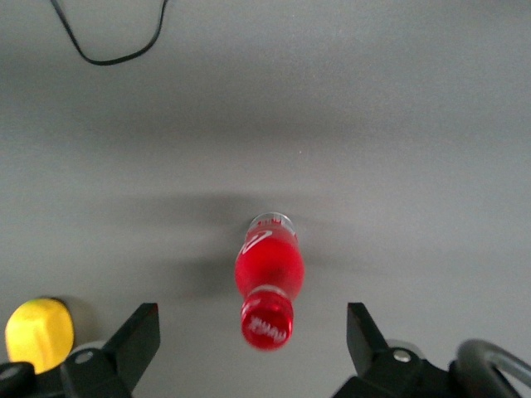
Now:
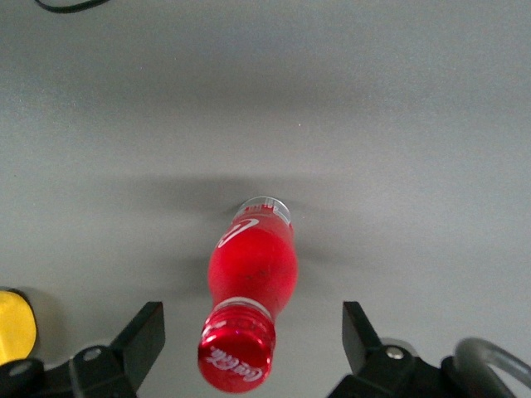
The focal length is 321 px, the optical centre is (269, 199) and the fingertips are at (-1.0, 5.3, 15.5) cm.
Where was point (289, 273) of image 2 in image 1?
[298, 271]
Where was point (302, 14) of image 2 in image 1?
[300, 63]
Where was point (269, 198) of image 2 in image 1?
[276, 214]
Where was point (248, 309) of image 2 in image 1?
[274, 293]
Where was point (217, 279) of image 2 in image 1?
[245, 276]
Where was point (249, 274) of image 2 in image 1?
[271, 272]
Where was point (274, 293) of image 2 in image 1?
[288, 285]
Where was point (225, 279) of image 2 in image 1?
[251, 276]
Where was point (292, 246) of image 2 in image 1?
[299, 252]
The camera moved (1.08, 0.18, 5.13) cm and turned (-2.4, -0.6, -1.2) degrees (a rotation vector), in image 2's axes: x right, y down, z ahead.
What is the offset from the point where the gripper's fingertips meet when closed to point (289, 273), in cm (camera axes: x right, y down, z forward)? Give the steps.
Match in image 1: (298, 271)
Lens distortion: small
Without the rotation = (298, 271) rotated by (2.4, 0.6, 1.2) degrees = (300, 258)
Shift in y = 258 - 273 = -15 px
Pixels from centre = 258 - 199 = 59 px
Depth = (focal length * move down - pixels from centre * move ahead) / shift = (321 * 0.18 - 59 * 5.13) / (-15) = (57.78 - 302.67) / (-15) = -244.89 / (-15) = 16.3 cm
Right of the camera = (x - centre x) * depth / focal length = (289 - 269) * 16.3 / 321 = 1.0 cm
Down from the camera = (y - centre y) * depth / focal length = (273 - 199) * 16.3 / 321 = 3.8 cm
From the fingertips = (right, down, depth) - fingertips = (1.0, 3.8, 16.3) - (-1.0, 5.3, 15.5) = (2.0, -1.5, 0.8) cm
Between the fingers? maybe
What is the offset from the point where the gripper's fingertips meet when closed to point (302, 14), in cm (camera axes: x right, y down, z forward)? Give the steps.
Match in image 1: (300, 63)
Lens distortion: small
Without the rotation = (300, 63) rotated by (2.4, 0.6, 1.2) degrees = (307, 47)
Shift in y = 47 - 14 = 33 px
Pixels from centre = 47 - 199 = -152 px
Depth = (focal length * move down - pixels from centre * move ahead) / shift = (321 * 0.18 - (-152) * 5.13) / 33 = (57.78 - (-779.76)) / 33 = 837.54 / 33 = 25.4 cm
Right of the camera: about 2.6 cm
Down from the camera: about -14.8 cm
From the fingertips = (right, down, depth) - fingertips = (2.6, -14.8, 25.4) - (-1.0, 5.3, 15.5) = (3.6, -20.1, 9.9) cm
Between the fingers? no
